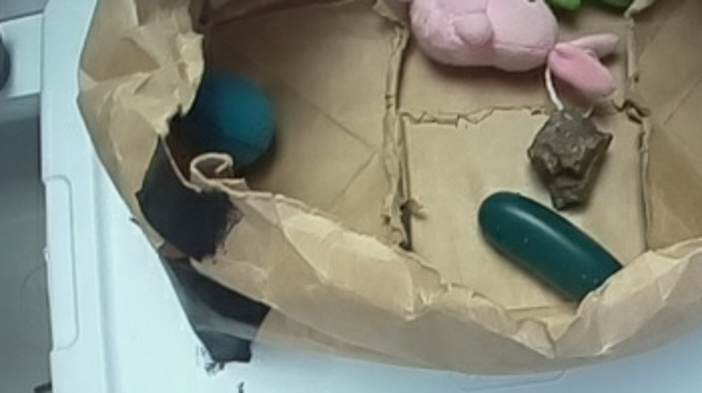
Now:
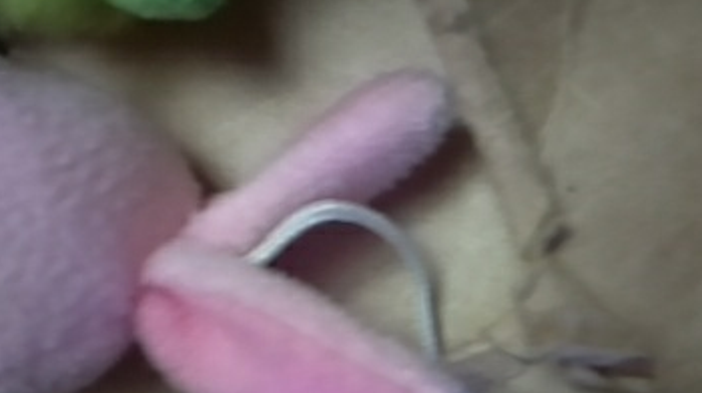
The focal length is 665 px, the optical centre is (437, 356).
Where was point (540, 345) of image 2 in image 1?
[623, 102]
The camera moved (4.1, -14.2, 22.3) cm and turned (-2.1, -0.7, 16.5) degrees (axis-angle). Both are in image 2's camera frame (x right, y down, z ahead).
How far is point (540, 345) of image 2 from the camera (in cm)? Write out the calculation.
Match in image 1: (623, 102)
Lens distortion: small
Corrected for the turn = (623, 102) rotated by (2.1, 0.7, -16.5) degrees = (550, 29)
Shift in y = 29 - 345 = -316 px
Pixels from centre = 29 - 356 = -327 px
Depth = (focal length × move down - pixels from centre × move ahead) / shift = (665 × (-14.2) - (-327) × 22.3) / (-316) = (-9443 - (-7292.1)) / (-316) = -2150.9 / (-316) = 6.8 cm
